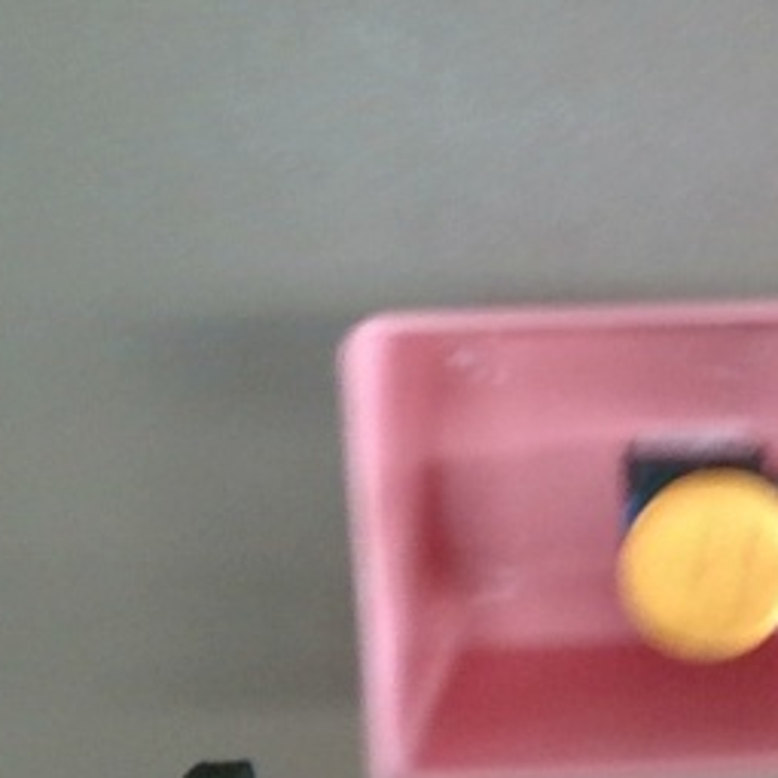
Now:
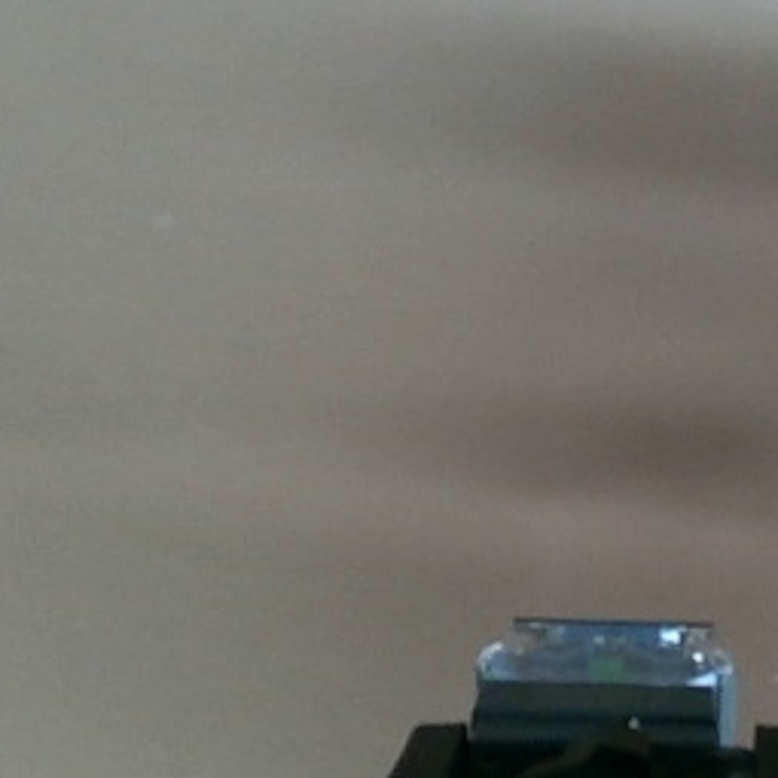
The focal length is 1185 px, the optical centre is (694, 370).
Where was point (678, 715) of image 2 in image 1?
moved
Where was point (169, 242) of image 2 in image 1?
out of view
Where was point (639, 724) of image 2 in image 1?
moved
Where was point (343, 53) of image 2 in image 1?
out of view
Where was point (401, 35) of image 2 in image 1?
out of view
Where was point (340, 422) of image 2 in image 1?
out of view
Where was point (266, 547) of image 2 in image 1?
out of view
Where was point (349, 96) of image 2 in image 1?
out of view
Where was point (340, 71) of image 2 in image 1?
out of view
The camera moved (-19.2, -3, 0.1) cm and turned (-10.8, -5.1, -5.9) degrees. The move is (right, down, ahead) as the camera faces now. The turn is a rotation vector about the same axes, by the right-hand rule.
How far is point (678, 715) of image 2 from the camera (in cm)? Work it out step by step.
In image 1: it moved, so can't triangulate
Depth: about 16.3 cm
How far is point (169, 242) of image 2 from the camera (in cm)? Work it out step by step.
In image 1: out of view, so can't triangulate
Depth: about 33.1 cm
